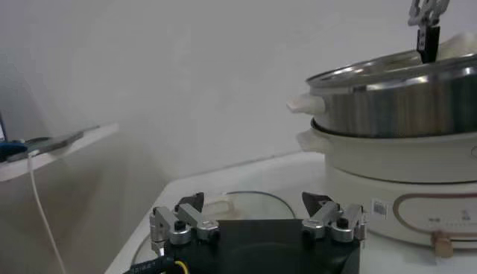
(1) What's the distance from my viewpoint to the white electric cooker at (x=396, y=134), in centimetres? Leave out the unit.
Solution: 26.6
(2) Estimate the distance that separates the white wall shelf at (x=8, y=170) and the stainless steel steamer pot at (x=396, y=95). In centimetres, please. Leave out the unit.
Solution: 49.6
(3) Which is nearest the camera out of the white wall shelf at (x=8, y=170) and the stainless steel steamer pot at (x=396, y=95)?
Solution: stainless steel steamer pot
